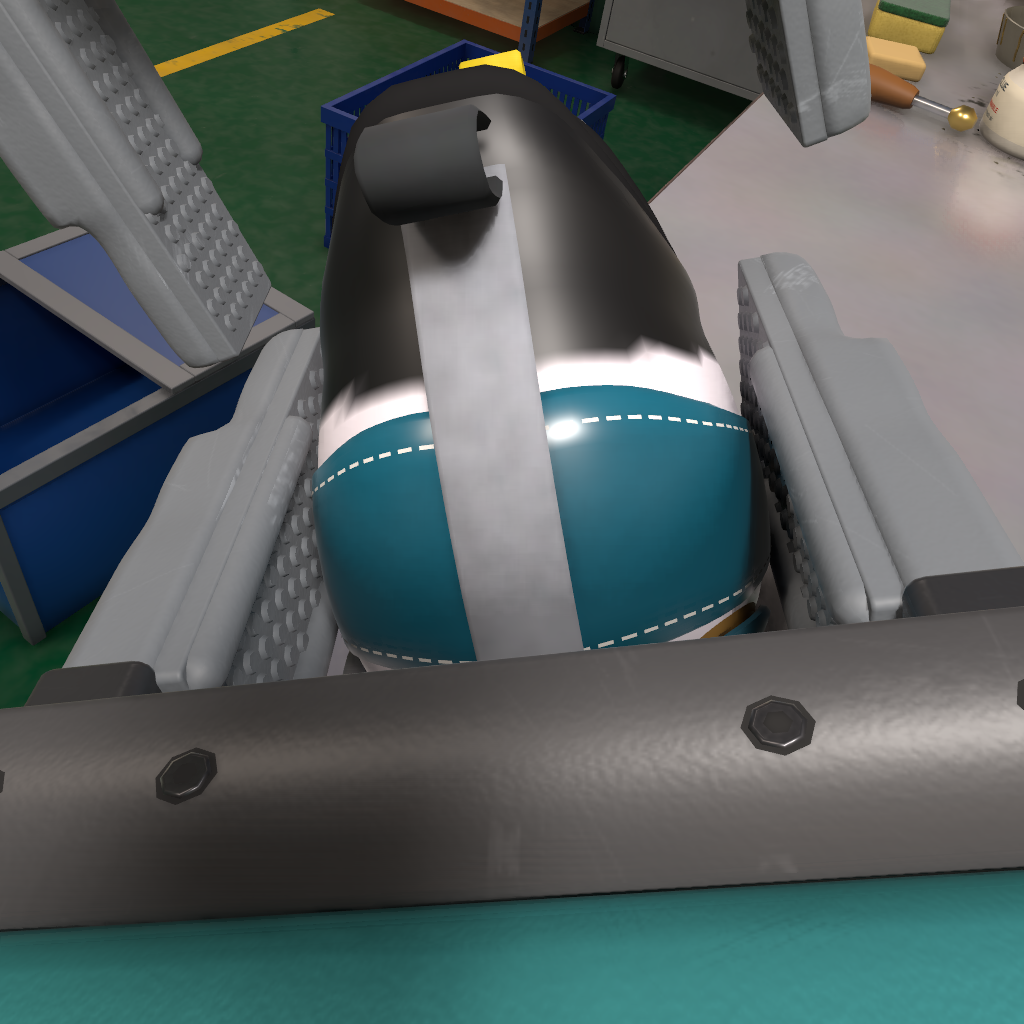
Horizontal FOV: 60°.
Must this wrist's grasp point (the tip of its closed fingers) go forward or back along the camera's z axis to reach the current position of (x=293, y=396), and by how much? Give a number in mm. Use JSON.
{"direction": "back", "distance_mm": 21}

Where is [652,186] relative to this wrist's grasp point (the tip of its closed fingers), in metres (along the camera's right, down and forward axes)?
(0.355, -0.807, 2.126)

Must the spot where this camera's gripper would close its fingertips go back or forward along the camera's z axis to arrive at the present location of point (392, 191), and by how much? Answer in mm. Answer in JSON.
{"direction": "back", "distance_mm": 73}

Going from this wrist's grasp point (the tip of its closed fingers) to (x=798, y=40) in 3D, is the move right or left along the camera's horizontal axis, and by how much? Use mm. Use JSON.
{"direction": "right", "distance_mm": 34}

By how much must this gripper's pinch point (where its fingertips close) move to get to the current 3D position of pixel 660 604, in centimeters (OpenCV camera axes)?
(1.2, 3.5, -5.1)

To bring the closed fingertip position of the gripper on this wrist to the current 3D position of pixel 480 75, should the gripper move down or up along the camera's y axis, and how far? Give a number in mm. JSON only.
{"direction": "up", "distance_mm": 22}

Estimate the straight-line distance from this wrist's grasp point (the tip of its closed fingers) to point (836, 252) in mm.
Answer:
449

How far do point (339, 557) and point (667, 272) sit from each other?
5.2 centimetres

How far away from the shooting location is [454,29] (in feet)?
9.29

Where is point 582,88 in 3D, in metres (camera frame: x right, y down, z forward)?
(0.151, -0.906, 1.907)

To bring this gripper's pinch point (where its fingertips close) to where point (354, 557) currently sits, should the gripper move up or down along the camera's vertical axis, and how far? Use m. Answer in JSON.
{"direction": "down", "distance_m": 0.030}

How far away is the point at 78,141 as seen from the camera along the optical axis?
0.13 m

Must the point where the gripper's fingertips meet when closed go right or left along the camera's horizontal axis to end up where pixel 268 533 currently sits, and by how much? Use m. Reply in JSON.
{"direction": "left", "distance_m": 0.034}

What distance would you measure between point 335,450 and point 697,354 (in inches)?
1.76

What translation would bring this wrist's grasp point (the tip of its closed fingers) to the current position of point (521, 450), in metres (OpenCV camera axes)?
(-0.003, 0.018, -0.058)

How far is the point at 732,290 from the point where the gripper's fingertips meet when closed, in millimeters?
368

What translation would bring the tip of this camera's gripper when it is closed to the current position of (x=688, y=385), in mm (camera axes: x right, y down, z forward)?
(16, 10, -49)

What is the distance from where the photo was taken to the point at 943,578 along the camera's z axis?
78 millimetres

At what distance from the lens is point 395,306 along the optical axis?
9.8cm

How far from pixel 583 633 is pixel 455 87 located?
60mm
